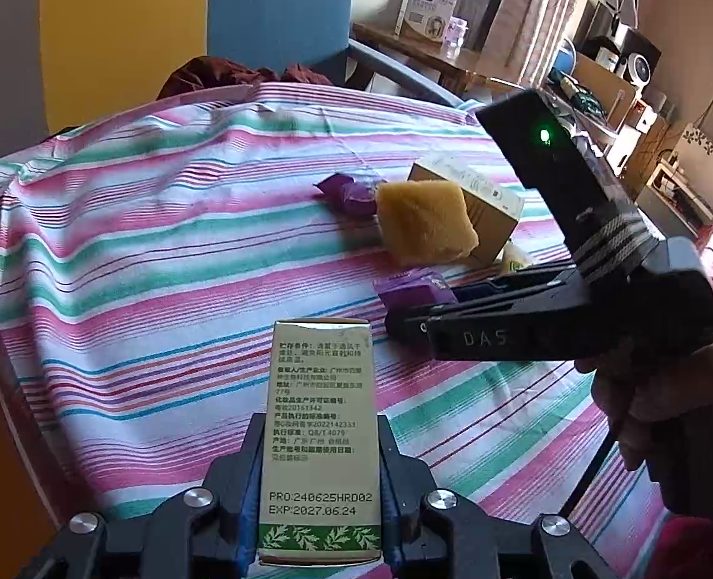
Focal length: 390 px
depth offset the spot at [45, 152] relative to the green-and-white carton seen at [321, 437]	23.0cm
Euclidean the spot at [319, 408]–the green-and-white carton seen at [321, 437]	0.8cm
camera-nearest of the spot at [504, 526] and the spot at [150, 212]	the spot at [504, 526]
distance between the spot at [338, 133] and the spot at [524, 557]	42.5cm
